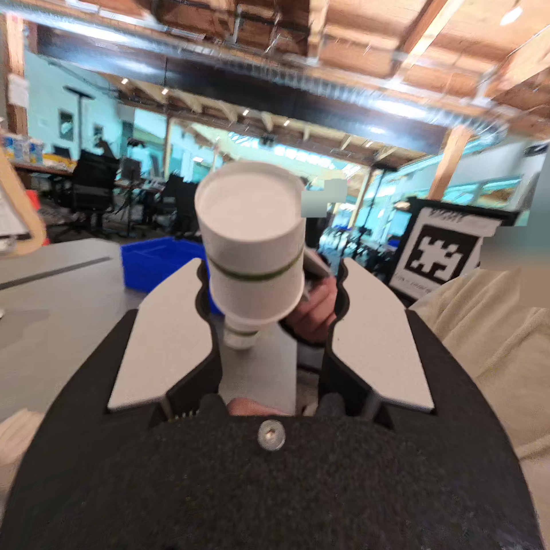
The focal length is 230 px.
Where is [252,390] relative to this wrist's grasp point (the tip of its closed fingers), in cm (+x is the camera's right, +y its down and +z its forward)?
(-3.3, 18.9, 21.6)

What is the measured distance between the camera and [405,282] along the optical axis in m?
0.733

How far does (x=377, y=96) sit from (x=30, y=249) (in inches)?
163.62

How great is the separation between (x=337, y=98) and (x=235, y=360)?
4.122 metres

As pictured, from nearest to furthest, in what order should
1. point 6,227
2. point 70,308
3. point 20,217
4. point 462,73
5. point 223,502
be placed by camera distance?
1. point 223,502
2. point 6,227
3. point 20,217
4. point 70,308
5. point 462,73

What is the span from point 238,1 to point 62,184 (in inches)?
128.88

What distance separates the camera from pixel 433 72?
3224 millimetres

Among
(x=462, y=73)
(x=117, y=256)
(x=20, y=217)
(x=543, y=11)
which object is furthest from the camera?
(x=462, y=73)

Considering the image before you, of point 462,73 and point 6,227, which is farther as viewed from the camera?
point 462,73

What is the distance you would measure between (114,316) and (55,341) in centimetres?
9.7

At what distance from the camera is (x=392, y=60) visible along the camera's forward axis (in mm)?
3232

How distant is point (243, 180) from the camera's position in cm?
14.1

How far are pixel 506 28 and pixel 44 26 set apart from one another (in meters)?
6.808

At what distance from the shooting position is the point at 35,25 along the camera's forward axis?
392.5cm

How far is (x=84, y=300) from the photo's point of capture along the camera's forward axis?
0.473 metres

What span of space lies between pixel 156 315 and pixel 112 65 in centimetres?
592.0

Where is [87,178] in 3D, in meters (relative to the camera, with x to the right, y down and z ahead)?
(-2.007, -1.029, 2.470)

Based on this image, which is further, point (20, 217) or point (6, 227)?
point (20, 217)

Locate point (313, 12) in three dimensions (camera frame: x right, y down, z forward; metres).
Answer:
(0.441, -2.984, 2.623)

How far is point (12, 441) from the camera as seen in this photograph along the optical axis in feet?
0.640

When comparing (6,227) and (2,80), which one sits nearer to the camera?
(6,227)

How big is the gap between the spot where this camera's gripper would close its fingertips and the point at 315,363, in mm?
445

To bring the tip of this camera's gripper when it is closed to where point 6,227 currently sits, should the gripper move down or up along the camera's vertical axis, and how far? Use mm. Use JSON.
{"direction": "up", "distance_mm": 61}

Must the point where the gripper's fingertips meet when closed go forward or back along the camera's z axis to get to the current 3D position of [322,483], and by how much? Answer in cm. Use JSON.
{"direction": "back", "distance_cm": 10.1}

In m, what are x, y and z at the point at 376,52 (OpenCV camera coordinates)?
(1.398, -3.070, 3.185)

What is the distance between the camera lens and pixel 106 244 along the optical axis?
81.3 cm

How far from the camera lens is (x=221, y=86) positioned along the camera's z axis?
3811mm
